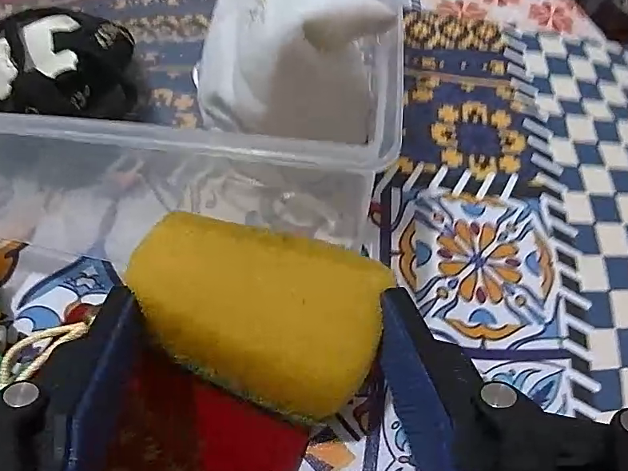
Prompt: Point to a yellow sponge.
Response: [260, 321]

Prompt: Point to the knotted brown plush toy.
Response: not in this picture

